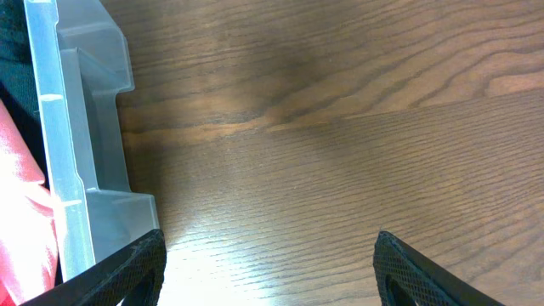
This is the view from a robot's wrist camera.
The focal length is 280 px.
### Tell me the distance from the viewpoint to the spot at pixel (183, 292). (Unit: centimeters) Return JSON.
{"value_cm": 24.8}

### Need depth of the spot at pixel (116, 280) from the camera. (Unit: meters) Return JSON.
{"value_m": 0.066}

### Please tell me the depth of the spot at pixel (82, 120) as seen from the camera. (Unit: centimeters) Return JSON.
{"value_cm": 14.4}

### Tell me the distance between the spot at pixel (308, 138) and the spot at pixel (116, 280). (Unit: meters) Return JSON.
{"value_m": 0.217}

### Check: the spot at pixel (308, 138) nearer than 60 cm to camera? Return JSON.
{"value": true}

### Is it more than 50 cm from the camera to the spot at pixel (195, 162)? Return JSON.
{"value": false}

